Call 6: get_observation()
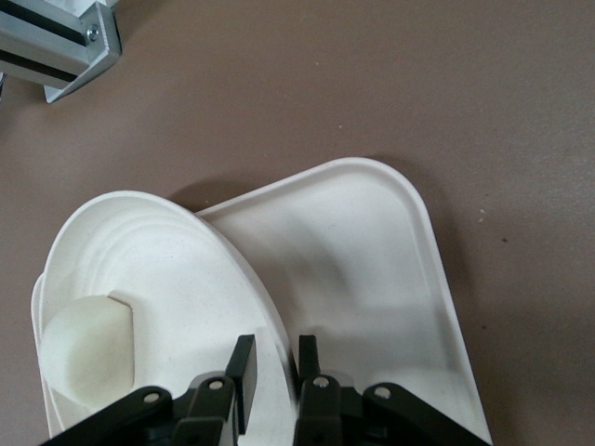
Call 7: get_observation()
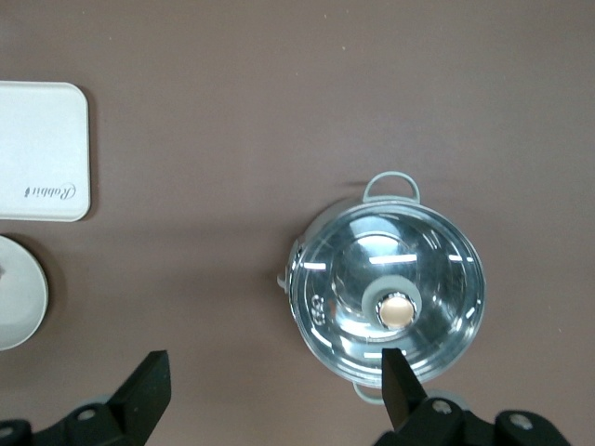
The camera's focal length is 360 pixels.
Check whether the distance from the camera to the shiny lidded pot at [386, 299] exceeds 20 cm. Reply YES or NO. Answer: YES.
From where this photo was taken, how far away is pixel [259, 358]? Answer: 60 cm.
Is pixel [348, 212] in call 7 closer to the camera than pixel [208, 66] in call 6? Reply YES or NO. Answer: NO.
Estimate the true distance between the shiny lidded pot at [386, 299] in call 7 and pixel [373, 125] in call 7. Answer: 28 cm.
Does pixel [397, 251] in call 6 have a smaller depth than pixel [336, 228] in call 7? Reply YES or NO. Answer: YES.
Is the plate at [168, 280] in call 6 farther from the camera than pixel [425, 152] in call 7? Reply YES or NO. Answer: NO.
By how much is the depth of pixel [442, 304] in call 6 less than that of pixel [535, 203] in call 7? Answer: 41 cm.
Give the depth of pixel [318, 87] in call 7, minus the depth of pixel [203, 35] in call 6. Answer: 34 cm.
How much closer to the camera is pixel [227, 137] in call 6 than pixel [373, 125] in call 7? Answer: 35 cm.
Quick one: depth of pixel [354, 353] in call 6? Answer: 16 cm.
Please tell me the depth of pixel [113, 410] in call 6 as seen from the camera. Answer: 10 cm.
